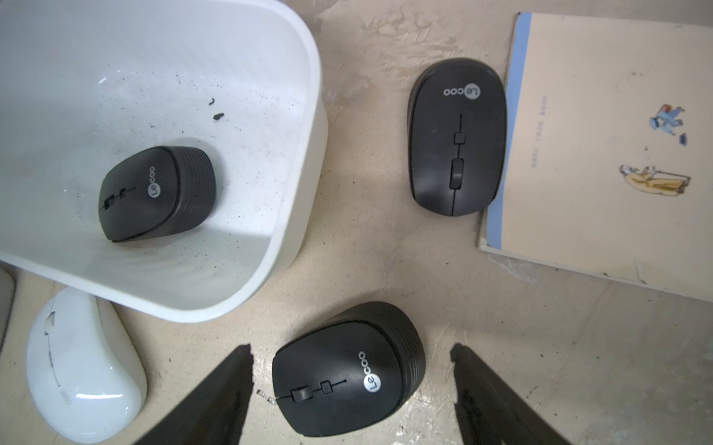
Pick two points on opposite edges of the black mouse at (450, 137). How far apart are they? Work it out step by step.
Real span ≈ 5.7 cm
Edge pixels: (408, 137), (505, 137)
Apparent span = 505 - 408 = 97 px
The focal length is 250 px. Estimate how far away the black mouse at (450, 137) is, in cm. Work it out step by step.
Distance = focal length * real span / apparent span = 250 * 5.7 / 97 = 14.7 cm
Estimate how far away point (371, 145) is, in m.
0.19
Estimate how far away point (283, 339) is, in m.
0.18
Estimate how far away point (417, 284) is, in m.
0.17
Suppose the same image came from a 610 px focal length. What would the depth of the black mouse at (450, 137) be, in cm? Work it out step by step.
Distance = focal length * real span / apparent span = 610 * 5.7 / 97 = 35.8 cm
